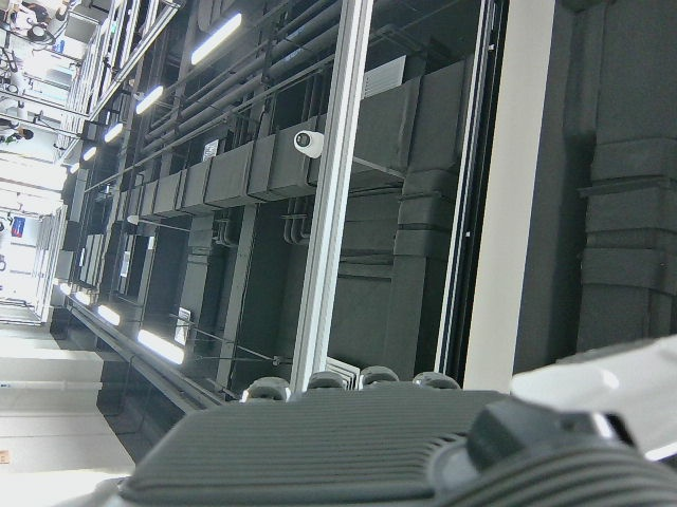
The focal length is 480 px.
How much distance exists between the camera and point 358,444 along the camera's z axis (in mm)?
94

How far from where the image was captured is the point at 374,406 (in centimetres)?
10.8

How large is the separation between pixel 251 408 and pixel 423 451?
3.9 cm

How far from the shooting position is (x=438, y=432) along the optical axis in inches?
3.82

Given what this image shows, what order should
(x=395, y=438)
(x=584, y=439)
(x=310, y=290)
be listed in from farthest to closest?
(x=310, y=290) > (x=395, y=438) > (x=584, y=439)

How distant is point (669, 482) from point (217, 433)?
78 millimetres

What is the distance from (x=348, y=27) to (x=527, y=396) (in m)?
1.106

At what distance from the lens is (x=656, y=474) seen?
70 millimetres

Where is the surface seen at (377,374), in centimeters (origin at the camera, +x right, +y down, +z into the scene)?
(1.4, 4.4, 17.8)

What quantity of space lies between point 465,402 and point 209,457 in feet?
0.189

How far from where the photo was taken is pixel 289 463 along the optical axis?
8.9cm

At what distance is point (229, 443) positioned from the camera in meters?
0.095

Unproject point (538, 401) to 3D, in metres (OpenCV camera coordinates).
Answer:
(0.035, 0.026, 0.084)

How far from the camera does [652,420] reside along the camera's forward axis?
0.267 feet

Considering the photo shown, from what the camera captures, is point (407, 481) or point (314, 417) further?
point (314, 417)

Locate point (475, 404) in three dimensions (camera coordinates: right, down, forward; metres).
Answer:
(0.031, 0.034, 0.111)

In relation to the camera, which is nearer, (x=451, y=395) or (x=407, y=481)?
(x=407, y=481)

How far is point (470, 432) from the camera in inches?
3.44

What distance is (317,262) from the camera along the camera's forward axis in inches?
40.57

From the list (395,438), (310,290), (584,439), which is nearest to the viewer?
(584,439)

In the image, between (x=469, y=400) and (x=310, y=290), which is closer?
(x=469, y=400)
